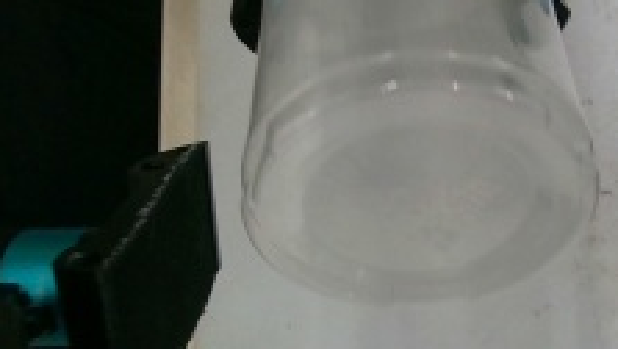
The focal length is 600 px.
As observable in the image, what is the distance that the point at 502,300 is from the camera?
0.694ft

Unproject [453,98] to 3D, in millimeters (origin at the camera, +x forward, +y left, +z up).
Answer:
(90, -22, 12)

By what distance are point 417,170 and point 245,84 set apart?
0.143 metres

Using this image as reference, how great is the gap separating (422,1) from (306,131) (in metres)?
0.029

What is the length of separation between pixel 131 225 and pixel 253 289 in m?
0.143

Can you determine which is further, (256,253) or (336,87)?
(256,253)

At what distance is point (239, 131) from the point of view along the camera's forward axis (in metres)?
0.229

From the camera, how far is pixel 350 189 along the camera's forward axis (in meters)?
0.103

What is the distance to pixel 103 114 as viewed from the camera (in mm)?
378

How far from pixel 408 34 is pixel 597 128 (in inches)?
6.36

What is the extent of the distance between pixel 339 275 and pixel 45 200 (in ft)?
0.978

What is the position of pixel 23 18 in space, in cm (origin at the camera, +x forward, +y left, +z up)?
(39.3, 18.0, 10.0)

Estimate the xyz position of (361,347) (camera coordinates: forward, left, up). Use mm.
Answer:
(211, -19, -60)

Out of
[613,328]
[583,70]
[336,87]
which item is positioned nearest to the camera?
[336,87]

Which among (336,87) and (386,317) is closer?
(336,87)

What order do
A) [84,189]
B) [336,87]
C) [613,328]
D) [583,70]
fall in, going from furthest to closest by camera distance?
[84,189] > [583,70] > [613,328] > [336,87]

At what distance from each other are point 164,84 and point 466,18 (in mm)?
164

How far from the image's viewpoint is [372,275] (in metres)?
0.115

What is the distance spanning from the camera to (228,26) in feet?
0.788

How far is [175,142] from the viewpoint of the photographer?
231 millimetres

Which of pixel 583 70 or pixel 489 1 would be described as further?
pixel 583 70

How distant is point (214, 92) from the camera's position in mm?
234

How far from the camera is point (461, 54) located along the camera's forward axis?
0.090 m
